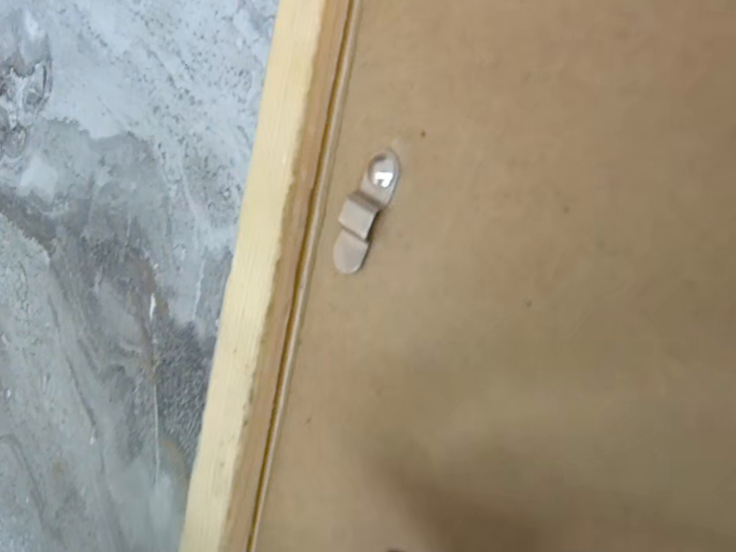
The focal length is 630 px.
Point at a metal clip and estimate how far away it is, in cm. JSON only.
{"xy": [375, 190], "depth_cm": 12.0}
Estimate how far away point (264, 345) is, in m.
0.130
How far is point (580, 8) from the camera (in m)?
0.095
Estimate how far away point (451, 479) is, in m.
0.106
